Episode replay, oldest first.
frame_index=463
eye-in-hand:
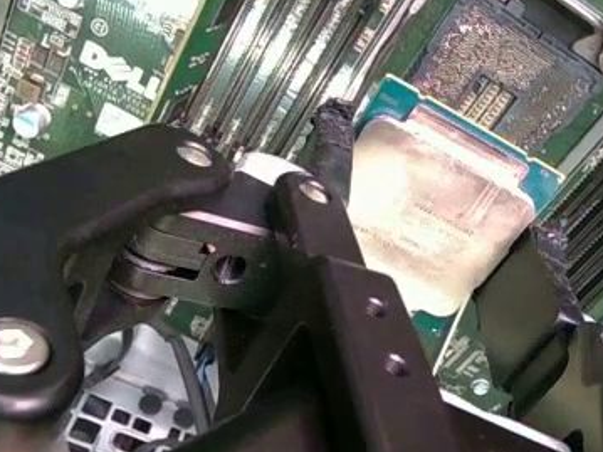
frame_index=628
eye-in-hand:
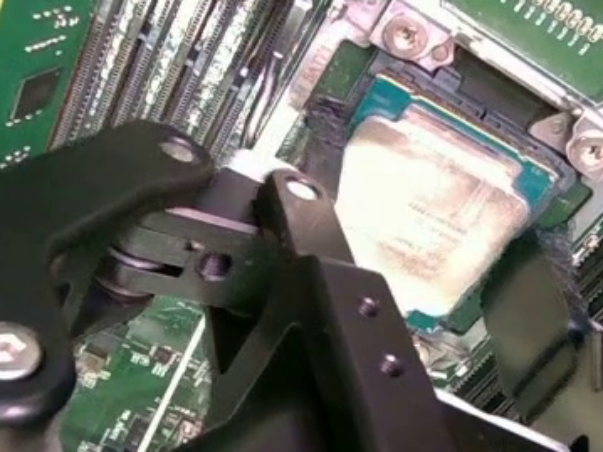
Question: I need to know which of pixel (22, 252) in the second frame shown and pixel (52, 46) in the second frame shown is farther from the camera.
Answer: pixel (52, 46) in the second frame shown

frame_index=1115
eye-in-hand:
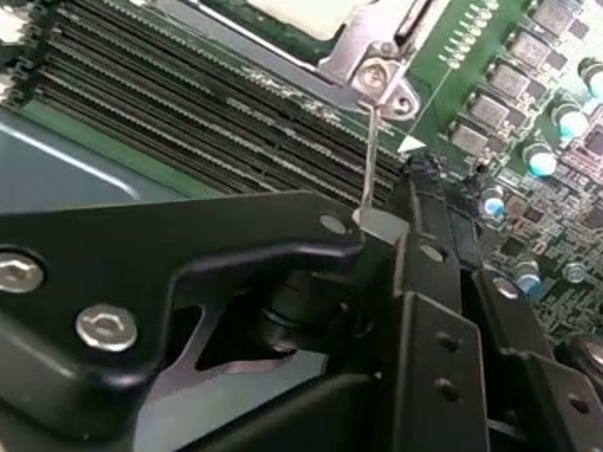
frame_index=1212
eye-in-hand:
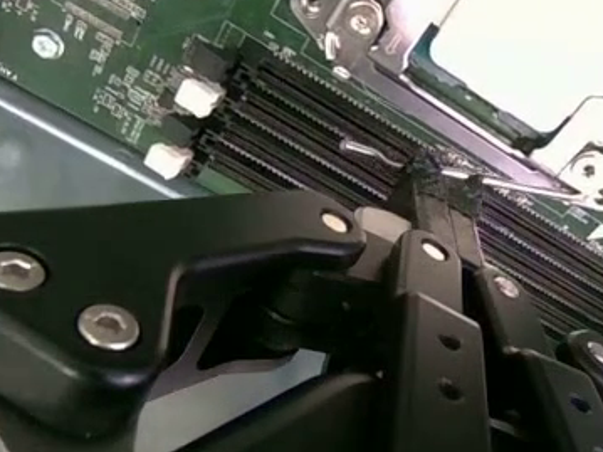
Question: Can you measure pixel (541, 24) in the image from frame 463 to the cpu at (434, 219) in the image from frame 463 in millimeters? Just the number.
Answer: 81

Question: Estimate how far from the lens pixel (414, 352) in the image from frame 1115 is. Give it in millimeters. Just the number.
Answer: 84

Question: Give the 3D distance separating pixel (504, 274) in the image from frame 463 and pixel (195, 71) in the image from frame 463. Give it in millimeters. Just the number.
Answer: 105

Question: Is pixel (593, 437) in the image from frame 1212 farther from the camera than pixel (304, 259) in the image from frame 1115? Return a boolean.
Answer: false

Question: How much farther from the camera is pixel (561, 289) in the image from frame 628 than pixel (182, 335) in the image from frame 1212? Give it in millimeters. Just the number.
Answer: 26

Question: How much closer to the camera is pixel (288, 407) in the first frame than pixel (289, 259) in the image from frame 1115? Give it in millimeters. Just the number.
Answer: 28

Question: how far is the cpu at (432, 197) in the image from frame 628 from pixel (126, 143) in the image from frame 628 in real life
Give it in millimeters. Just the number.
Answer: 68

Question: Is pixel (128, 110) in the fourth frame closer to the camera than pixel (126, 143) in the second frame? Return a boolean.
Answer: false

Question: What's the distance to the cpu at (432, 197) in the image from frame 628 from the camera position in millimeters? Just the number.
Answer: 143

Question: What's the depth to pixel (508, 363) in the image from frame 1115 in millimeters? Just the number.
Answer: 98

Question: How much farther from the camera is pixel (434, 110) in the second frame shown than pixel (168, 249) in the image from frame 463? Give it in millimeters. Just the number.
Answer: 33

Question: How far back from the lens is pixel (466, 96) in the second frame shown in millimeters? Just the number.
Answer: 136

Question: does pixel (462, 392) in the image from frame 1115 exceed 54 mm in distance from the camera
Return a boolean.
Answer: true

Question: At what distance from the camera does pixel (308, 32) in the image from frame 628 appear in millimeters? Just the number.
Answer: 135

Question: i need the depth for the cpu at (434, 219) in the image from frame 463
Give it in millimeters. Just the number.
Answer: 144

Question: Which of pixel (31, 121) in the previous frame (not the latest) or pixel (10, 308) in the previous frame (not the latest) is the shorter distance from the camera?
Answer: pixel (10, 308) in the previous frame (not the latest)

